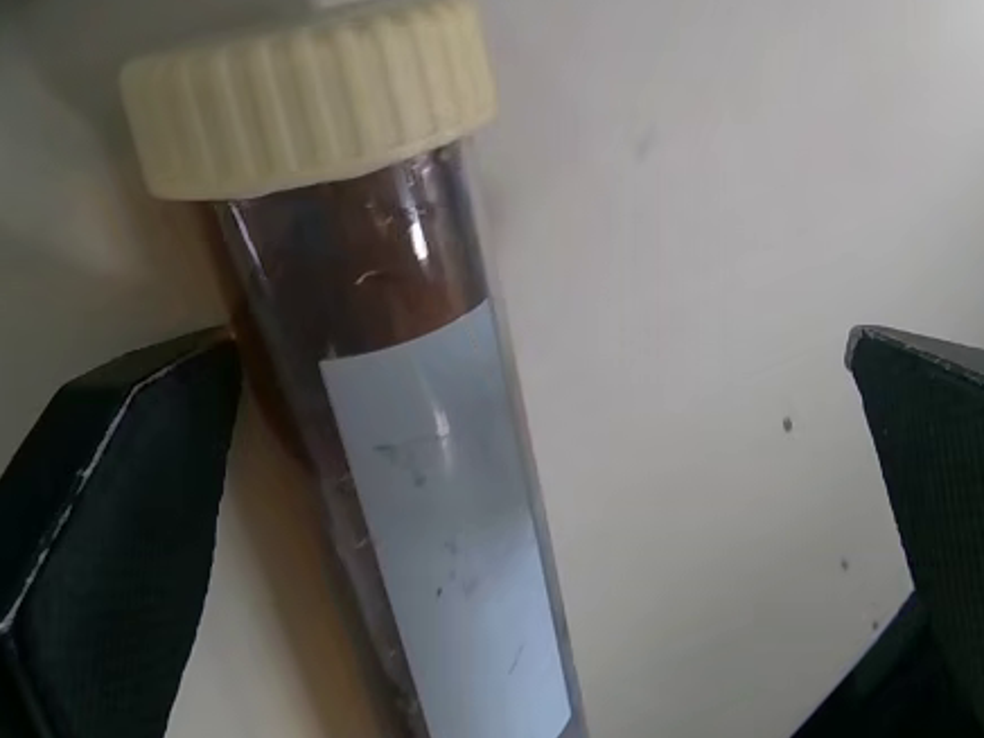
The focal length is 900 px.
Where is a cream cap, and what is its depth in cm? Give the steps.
Position in the image: (308, 89)
Opposite edges: (135, 144), (488, 56)
Size in the image = √((488 - 135)² + (144 - 56)²) = 364 px
Physical size ≈ 3.5 cm
Depth = focal length · physical size / size in the image = 900 · 3.5 / 364 = 8.7 cm
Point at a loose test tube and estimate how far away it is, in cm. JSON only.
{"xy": [409, 479], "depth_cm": 9.3}
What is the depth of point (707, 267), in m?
0.151
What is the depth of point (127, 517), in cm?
7.2
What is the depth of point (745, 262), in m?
0.155
